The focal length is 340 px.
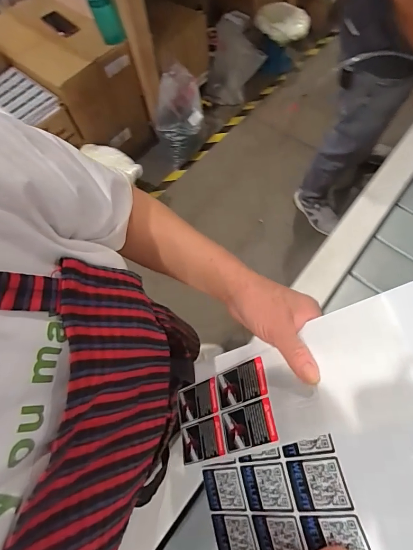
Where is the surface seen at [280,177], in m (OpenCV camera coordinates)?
(0.429, -0.571, 1.854)

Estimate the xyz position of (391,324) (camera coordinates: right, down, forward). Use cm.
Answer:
(13.8, 3.5, 24.7)

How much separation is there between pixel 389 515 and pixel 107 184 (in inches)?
12.95

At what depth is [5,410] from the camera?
0.623 feet

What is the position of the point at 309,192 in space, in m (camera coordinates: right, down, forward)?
(0.443, -0.358, 1.368)

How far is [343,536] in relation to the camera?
10.55 inches

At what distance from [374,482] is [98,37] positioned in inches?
65.59

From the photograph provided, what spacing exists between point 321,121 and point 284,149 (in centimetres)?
25.3

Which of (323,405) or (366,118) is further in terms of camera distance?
(366,118)

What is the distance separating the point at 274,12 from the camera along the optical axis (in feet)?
5.534

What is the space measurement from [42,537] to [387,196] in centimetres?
71.5

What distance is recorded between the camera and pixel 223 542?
13.81 inches

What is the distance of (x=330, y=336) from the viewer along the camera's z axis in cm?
28.5

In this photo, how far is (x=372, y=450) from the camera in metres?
0.254

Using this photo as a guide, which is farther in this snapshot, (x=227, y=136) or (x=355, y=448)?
(x=227, y=136)

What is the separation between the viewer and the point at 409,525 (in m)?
0.242

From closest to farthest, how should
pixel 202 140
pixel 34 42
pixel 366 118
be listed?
pixel 366 118
pixel 34 42
pixel 202 140

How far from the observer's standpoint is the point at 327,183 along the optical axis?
1.216m

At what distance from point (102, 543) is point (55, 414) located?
0.322 ft

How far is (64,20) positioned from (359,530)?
1.826 meters

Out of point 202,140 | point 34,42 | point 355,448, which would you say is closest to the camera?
point 355,448

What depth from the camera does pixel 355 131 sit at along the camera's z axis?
954 millimetres

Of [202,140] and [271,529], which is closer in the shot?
[271,529]
